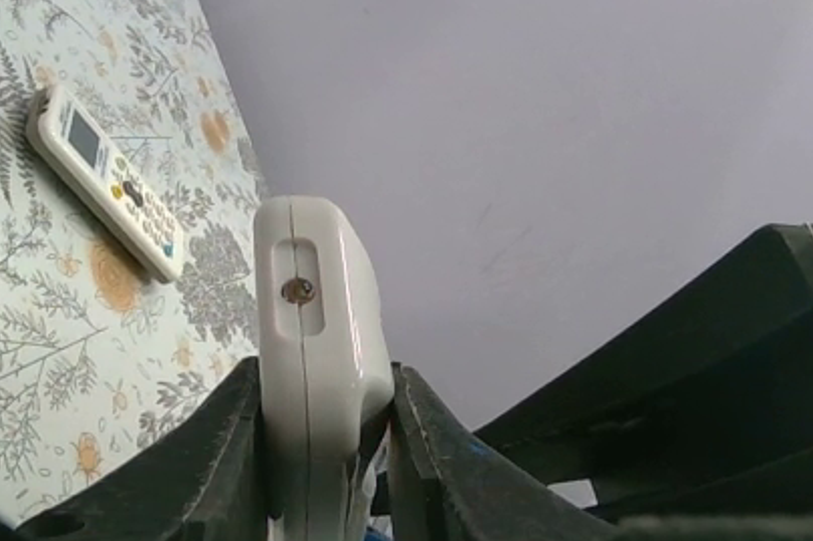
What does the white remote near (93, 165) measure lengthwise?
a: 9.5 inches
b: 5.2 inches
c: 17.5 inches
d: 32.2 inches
b
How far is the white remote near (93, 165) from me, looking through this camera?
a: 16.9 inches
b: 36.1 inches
a
